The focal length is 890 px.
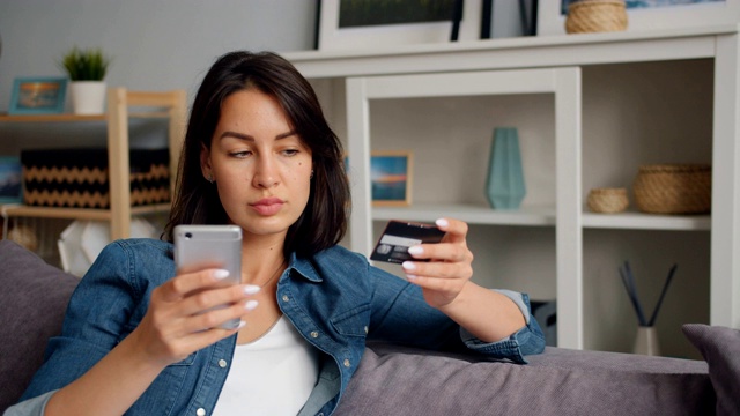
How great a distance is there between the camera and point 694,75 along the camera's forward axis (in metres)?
2.39

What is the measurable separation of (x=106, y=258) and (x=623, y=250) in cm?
181

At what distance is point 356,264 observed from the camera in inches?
49.5

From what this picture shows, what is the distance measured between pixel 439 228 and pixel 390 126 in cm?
181

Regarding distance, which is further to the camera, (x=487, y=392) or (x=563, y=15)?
(x=563, y=15)

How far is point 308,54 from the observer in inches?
94.4

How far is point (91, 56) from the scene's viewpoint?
312 centimetres

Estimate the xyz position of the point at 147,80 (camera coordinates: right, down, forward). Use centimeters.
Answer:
(-81, -47, 326)

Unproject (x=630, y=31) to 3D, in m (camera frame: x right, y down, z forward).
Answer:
(0.59, -0.40, 2.03)

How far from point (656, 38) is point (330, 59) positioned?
0.84 m

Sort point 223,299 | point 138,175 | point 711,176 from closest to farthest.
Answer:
point 223,299
point 711,176
point 138,175

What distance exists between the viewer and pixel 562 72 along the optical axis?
213 centimetres

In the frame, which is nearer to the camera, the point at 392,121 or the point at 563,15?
the point at 563,15

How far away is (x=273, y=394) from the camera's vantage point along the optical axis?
111 centimetres

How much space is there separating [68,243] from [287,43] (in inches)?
41.6

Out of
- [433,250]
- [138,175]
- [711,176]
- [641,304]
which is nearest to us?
[433,250]

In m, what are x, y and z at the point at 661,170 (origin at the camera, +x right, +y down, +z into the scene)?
(0.72, -0.09, 2.21)

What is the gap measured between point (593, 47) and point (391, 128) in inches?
33.4

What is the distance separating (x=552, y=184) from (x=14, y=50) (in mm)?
2242

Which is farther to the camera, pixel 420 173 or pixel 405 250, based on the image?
pixel 420 173

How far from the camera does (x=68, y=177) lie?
3.08 meters

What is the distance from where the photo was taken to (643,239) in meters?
2.53

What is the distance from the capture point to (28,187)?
3.21m
